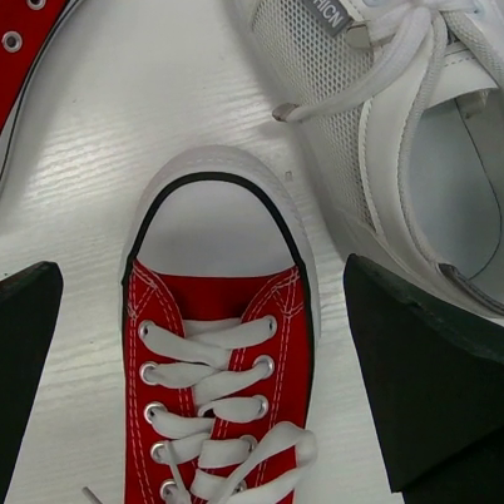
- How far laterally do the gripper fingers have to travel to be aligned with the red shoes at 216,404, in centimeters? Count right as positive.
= +0.4
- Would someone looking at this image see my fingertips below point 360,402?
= no
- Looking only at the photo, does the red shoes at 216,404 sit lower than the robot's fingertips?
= yes
